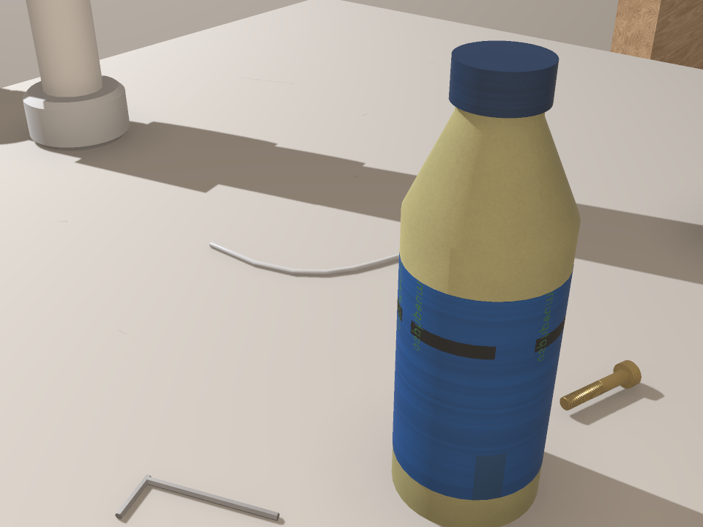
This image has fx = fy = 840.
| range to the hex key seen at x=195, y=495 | 30.7 centimetres |
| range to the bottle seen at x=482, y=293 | 24.6 centimetres |
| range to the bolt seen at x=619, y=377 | 35.7 centimetres |
